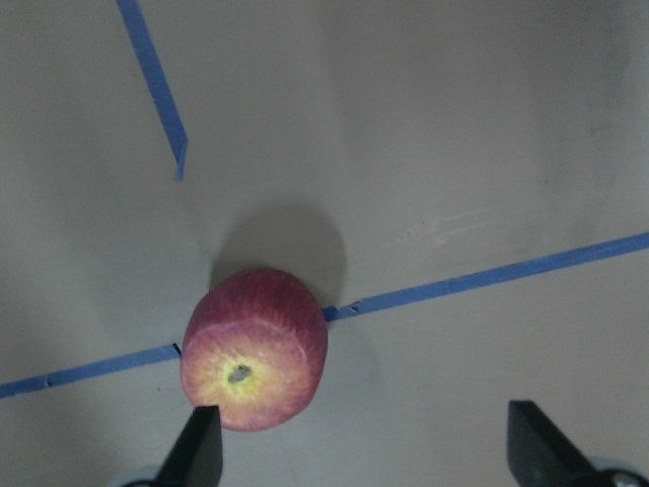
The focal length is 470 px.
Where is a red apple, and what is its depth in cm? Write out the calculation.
Pixel: (256, 335)
Edges: (236, 429), (272, 269)
Size in the image = sqrt((272 - 236)^2 + (429 - 269)^2) = 164 px
True size: about 8.2 cm
Depth = focal length * true size / size in the image = 470 * 8.2 / 164 = 23.5 cm
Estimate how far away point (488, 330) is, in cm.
28.2
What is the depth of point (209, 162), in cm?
24.7
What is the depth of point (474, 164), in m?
0.246
